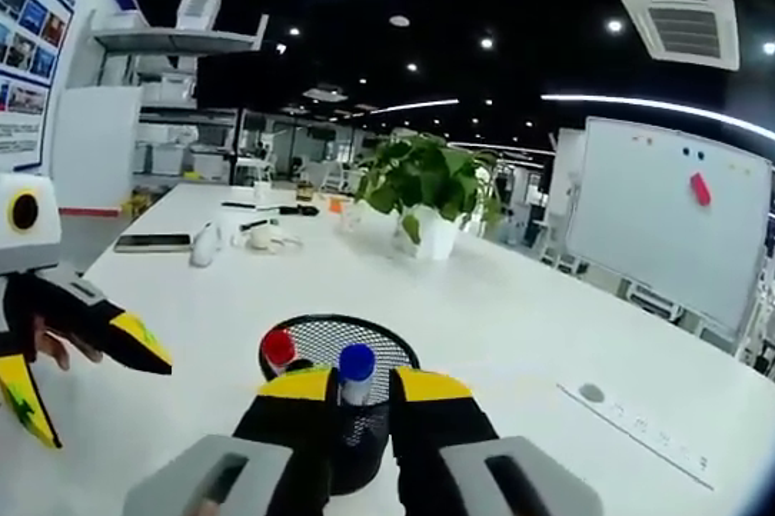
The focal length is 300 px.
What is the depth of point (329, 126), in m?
4.880
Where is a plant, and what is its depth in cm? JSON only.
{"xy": [412, 172], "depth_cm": 64.6}
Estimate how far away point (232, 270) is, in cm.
48.1
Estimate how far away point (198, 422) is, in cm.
17.9
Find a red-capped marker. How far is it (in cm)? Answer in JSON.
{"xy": [279, 349], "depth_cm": 12.5}
